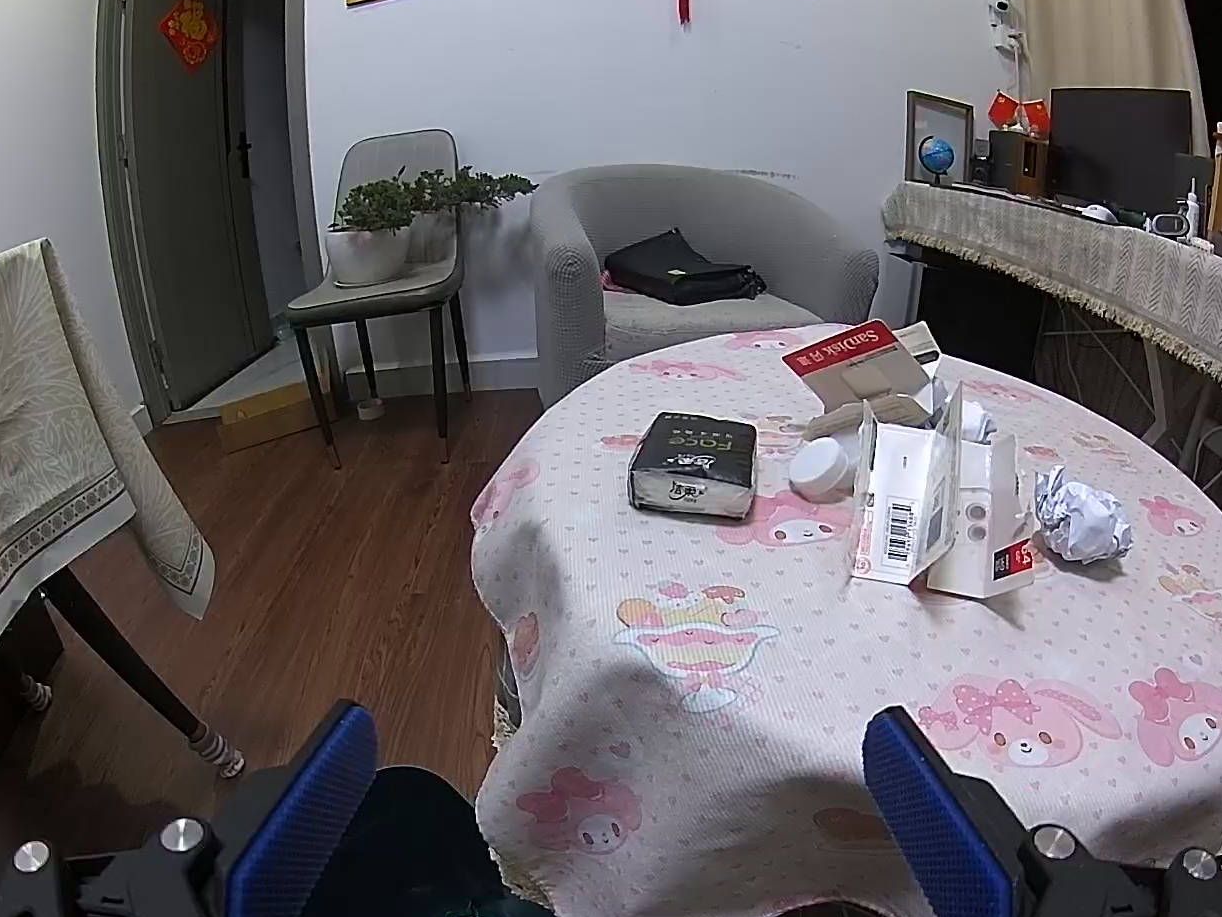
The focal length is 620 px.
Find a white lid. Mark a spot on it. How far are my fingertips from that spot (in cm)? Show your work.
Where the fingertips would meet: pixel (615, 695), depth ~ 13.1 cm
White lid: pixel (822, 465), depth ~ 28.3 cm
Ahead = object depth - fingertip depth = 28.3 - 13.1 = 15.2 cm
Right of the fingertips ~ 9.9 cm
Down from the fingertips ~ -6.8 cm
Total distance = sqrt(ahead**2 + right**2 + down**2) = sqrt(15.2**2 + 9.9**2 + (-6.8)**2) = 19.4 cm
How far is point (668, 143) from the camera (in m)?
1.46
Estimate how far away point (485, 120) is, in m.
1.40
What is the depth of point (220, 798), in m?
0.67
